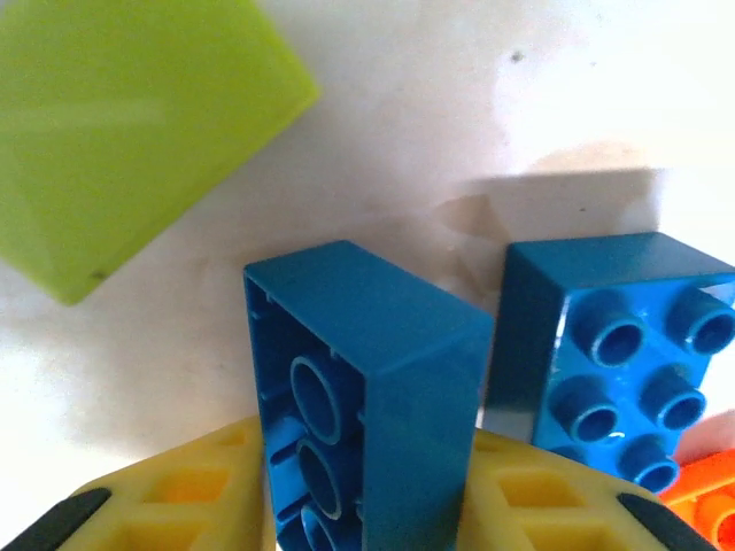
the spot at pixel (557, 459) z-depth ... 7.3 cm
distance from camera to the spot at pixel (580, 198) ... 8.1 cm
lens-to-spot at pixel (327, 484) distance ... 7.1 cm
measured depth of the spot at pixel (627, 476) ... 8.3 cm
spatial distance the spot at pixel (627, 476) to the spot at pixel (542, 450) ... 2.1 cm
